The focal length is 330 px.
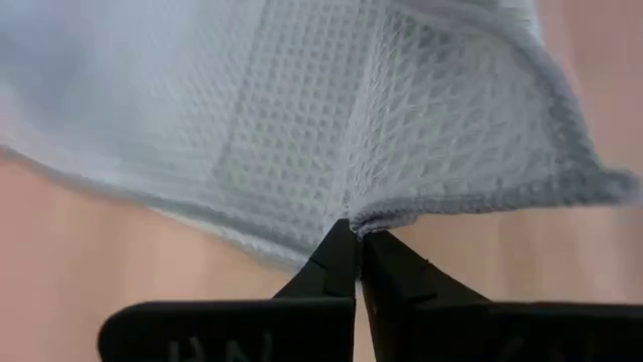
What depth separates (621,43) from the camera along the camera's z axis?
0.167m

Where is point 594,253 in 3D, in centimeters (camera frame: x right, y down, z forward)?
(12.1, 3.1, 14.4)

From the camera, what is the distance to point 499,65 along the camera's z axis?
0.122m

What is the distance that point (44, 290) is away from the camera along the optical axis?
0.170m

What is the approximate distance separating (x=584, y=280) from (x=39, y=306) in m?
0.266

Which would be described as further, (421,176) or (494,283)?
(494,283)

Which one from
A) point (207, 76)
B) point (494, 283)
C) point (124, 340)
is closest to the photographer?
point (124, 340)

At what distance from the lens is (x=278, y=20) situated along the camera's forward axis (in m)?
0.184

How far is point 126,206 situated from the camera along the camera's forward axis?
17.5 centimetres

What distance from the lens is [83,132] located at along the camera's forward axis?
187 millimetres

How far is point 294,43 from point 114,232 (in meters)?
0.142

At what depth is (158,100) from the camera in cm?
18.5

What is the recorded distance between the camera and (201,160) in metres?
0.173

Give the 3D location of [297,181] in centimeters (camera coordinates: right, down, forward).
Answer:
(-1.3, -0.1, 16.3)

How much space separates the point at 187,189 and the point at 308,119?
7.4 cm

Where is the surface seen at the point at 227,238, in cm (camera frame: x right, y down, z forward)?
(-4.9, 2.7, 16.3)

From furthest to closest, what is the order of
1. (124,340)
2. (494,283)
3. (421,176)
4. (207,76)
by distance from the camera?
(207,76)
(494,283)
(421,176)
(124,340)

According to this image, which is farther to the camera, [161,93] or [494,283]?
[161,93]

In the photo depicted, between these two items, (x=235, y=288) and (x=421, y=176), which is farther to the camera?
(x=235, y=288)

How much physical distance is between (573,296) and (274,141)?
0.155m

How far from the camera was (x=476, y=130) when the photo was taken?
11.9 centimetres
